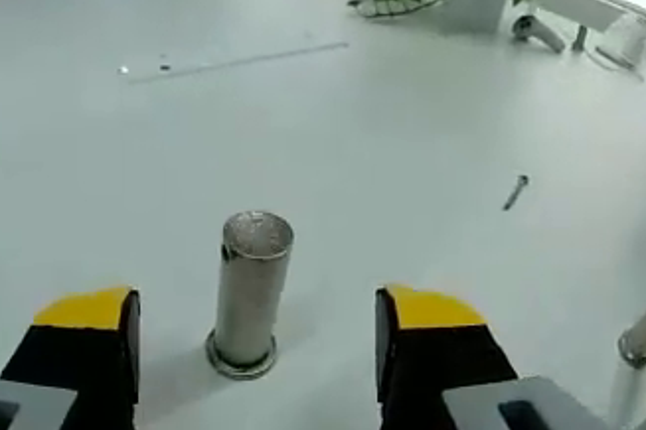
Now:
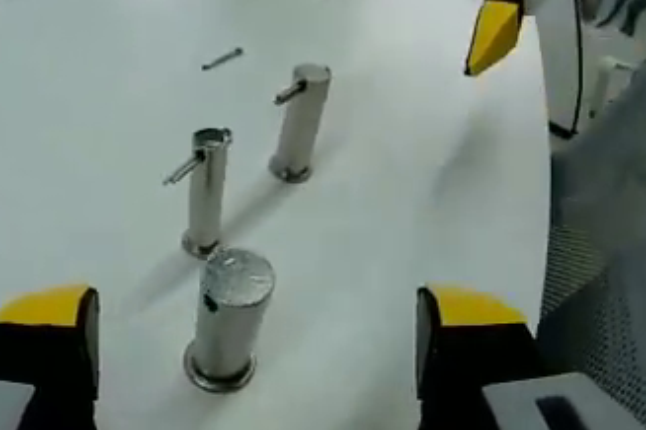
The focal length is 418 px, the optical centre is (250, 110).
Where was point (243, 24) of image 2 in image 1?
[498, 134]
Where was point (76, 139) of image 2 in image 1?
hidden
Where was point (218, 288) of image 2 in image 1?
moved
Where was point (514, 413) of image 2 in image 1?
on the gripper
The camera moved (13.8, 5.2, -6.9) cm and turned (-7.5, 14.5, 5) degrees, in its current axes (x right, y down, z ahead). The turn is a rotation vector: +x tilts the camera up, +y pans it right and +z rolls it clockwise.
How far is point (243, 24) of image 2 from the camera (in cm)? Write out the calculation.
Same point in image 1: (498, 134)
Lens distortion: too large to triangulate
Depth ≈ 43.5 cm
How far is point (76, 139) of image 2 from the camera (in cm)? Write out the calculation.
Same point in image 1: hidden, so can't triangulate
Depth ≈ 23.7 cm
